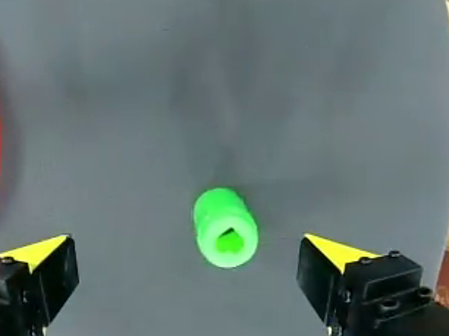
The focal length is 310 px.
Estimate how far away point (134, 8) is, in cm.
17.1
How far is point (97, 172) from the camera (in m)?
0.169
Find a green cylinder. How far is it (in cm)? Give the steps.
Location: (226, 229)
Edges: (195, 232), (255, 222)
Apparent span = sqrt((255 - 195)**2 + (232 - 222)**2) = 61 px
Actual span ~ 2.4 cm
Depth = focal length * actual span / apparent span = 310 * 2.4 / 61 = 12.2 cm
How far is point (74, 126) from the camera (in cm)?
17.0
